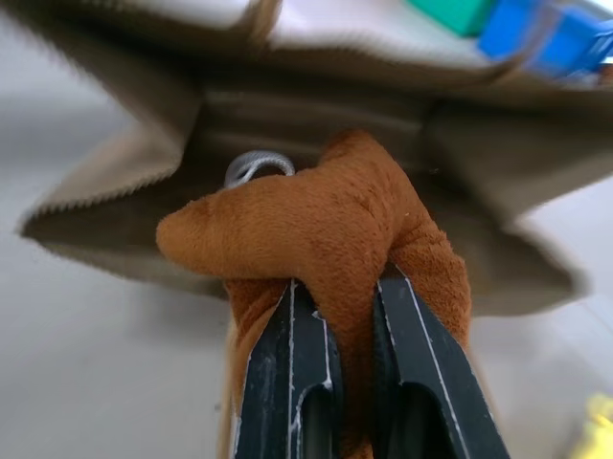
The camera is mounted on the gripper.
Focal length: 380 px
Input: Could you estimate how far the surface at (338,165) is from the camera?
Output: about 9.4 centimetres
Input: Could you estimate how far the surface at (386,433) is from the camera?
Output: about 6.2 centimetres
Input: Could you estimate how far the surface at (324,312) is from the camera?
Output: about 6.9 centimetres
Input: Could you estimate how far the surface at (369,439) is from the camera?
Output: about 6.9 centimetres
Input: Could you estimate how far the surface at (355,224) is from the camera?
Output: about 7.6 centimetres
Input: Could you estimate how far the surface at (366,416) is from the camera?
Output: about 6.9 centimetres
